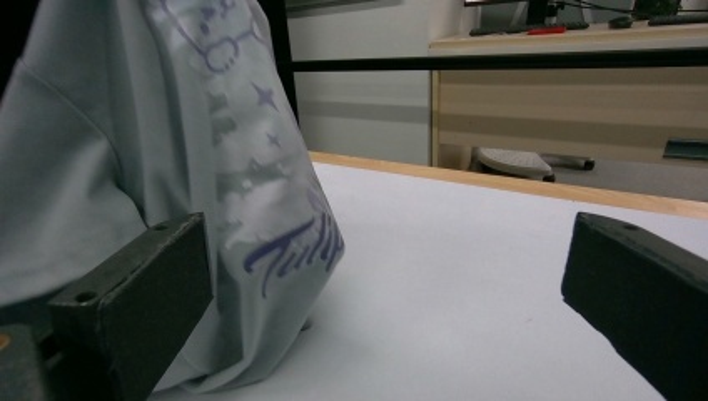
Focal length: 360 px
Along the viewing direction, how far away is the surface at (408, 24)? 57.4 inches
Give the depth of the garment at (157, 167) relative to the camera. 7.6 inches
Between the garment at (157, 167) and the surface at (408, 24), what's the distance? 58.2 inches
Is it the case that the surface at (209, 137) lies farther from the camera than the surface at (705, 216)? Answer yes or no. No
nearer the camera? the surface at (416, 311) or the surface at (508, 124) The surface at (416, 311)
Guess how far the surface at (67, 234) is from the lens. 7.5 inches
Range to the surface at (291, 228)? 7.8 inches
Estimate, in the real 3D scene, the distance from the surface at (508, 124) to the surface at (67, 234). 58.7 inches
